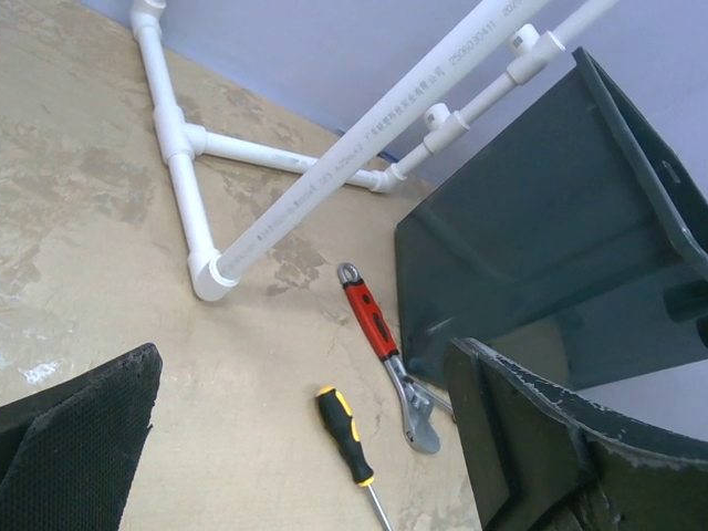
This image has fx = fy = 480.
- Estimate how far from the lens pixel (23,254) is. Tell me briefly.
- Roughly 37.6 cm from the viewpoint.
- Checking: how far is pixel (548,75) from my camera right now? Answer in a sentence.
- It's about 79.5 cm away.
- the depth at pixel (526,114)? Answer in a sentence.
- It's 59.2 cm away.
- What distance separates pixel (76,385) from the camera? Answer in a sentence.
- It's about 10.0 cm away.
